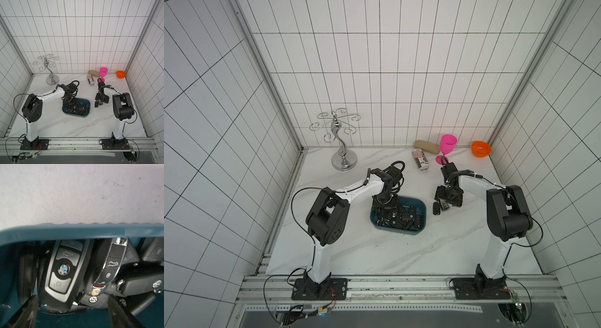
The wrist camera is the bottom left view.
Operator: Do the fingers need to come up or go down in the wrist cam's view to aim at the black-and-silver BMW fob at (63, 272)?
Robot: up
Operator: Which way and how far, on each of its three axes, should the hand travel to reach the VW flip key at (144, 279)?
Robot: right: 3 inches / up: 0 inches / forward: 1 inch
